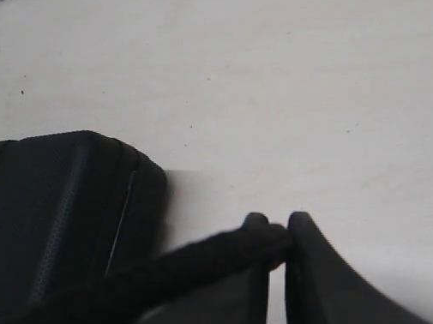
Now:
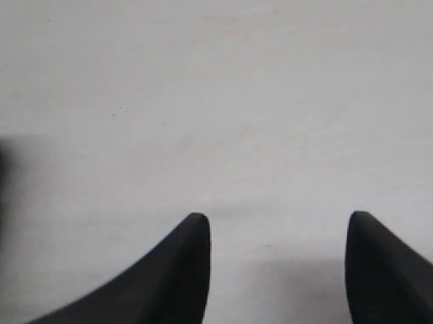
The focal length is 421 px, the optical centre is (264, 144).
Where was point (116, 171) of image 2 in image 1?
[336, 192]
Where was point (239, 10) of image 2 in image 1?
out of view
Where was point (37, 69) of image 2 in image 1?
[264, 79]
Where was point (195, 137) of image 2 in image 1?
out of view
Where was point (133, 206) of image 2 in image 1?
[353, 235]
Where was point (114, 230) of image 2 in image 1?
hidden
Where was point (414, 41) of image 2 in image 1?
out of view
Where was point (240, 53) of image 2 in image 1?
out of view
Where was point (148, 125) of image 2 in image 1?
[378, 148]
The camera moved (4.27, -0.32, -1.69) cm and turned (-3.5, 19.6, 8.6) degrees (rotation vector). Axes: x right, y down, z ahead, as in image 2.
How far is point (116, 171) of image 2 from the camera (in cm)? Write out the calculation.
In image 1: (336, 192)
Lens distortion: small
With the camera's turn undone = (336, 192) rotated by (3.5, -19.6, -8.6) degrees = (196, 166)
Shift in x = 196 − 116 = 80 px
Pixels from centre = 196 − 264 = -68 px
Depth = (focal length × move right − pixels from centre × move ahead) ÷ shift = (421 × 4.27 − (-68) × (-1.69)) ÷ 80 = (1797.67 − 114.92) ÷ 80 = 1682.75 ÷ 80 = 21.0 cm
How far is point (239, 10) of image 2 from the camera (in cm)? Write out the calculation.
In image 1: out of view, so can't triangulate
Depth ≈ 22.5 cm
